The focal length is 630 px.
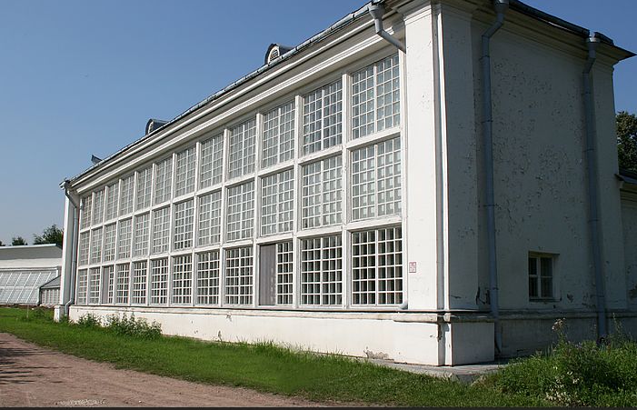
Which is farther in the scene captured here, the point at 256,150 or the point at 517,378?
the point at 256,150

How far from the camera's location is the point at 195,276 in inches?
792

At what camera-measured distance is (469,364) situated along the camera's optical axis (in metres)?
10.5

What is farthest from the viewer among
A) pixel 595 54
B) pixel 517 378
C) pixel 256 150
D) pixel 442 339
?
pixel 256 150

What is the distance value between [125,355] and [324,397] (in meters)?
7.14

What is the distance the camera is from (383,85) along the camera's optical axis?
13227mm

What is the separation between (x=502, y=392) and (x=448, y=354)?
186 cm

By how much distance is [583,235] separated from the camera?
44.6ft

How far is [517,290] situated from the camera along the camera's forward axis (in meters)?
12.1

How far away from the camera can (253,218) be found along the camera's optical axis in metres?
17.4

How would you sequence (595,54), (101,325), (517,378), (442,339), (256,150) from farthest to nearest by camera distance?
(101,325)
(256,150)
(595,54)
(442,339)
(517,378)

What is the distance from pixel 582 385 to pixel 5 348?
14585 mm

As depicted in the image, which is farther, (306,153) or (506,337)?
(306,153)

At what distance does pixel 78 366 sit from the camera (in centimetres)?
1262

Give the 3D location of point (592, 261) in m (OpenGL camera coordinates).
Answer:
(5.92, -1.22, -13.56)

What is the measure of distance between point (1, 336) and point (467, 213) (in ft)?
55.5

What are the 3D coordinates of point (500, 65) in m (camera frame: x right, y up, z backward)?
(3.69, 2.84, -12.81)

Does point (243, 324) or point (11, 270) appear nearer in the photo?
point (243, 324)

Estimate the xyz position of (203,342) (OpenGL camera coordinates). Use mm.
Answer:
(-3215, -3822, -17359)

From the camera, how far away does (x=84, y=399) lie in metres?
8.49

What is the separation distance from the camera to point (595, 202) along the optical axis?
1368 centimetres

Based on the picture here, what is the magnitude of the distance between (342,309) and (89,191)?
21.3 meters

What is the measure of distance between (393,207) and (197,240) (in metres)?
9.53
